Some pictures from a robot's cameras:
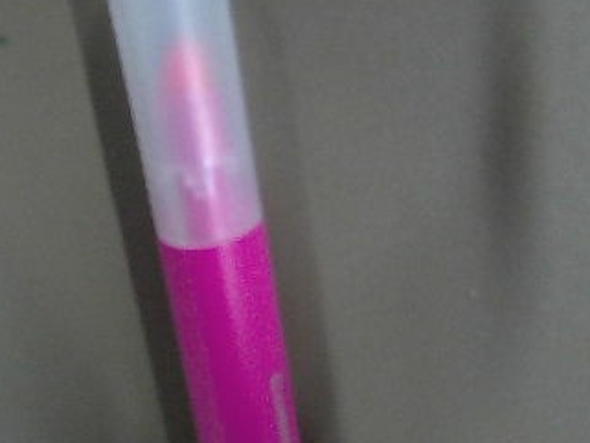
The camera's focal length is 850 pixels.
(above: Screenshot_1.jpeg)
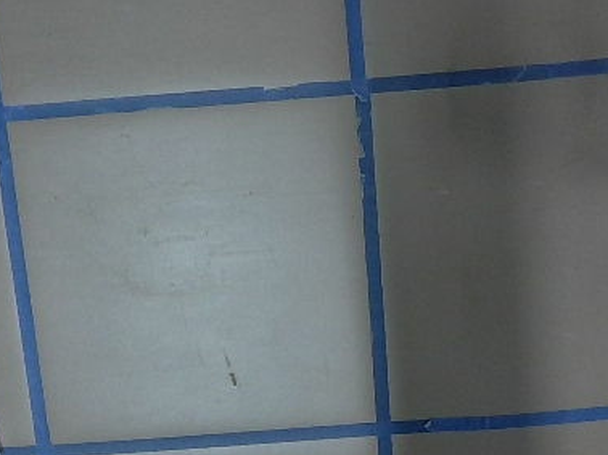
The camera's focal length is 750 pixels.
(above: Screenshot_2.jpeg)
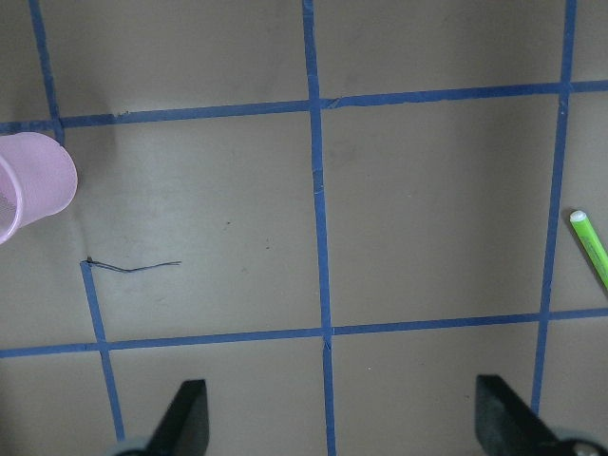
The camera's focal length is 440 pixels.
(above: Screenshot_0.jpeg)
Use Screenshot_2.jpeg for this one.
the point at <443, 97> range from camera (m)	0.483
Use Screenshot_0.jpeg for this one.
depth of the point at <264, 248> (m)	0.456
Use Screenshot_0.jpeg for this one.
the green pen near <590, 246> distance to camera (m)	0.448
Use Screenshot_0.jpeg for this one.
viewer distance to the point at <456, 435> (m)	0.523
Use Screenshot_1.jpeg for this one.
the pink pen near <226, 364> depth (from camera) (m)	0.122
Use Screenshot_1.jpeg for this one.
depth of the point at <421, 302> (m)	0.135
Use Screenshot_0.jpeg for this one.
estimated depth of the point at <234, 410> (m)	0.509
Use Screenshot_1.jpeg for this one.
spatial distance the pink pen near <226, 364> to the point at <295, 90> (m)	0.040
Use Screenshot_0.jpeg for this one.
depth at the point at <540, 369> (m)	0.500
